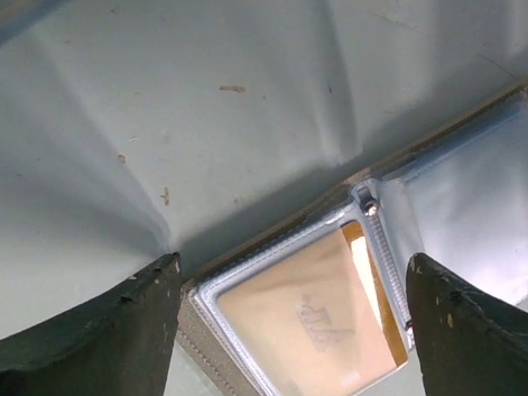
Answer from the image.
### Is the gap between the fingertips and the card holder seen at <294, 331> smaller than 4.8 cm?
Yes.

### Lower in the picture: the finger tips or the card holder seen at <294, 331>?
The card holder seen at <294, 331>.

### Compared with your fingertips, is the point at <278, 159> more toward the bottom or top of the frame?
Top.

